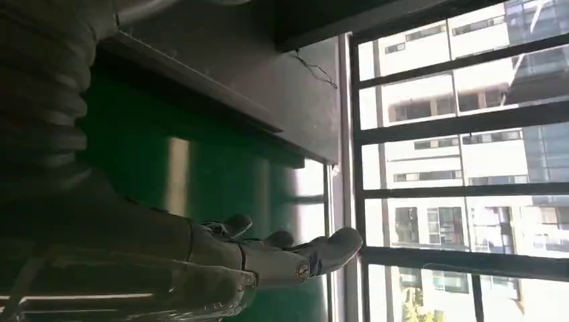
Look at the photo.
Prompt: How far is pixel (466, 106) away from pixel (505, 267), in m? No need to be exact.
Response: 1.13 m

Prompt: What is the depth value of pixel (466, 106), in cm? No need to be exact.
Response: 215 cm

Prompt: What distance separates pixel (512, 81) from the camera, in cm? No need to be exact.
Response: 201 cm

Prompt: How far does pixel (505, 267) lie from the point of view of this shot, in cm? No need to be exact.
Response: 182 cm

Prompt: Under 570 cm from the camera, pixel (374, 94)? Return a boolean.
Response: true

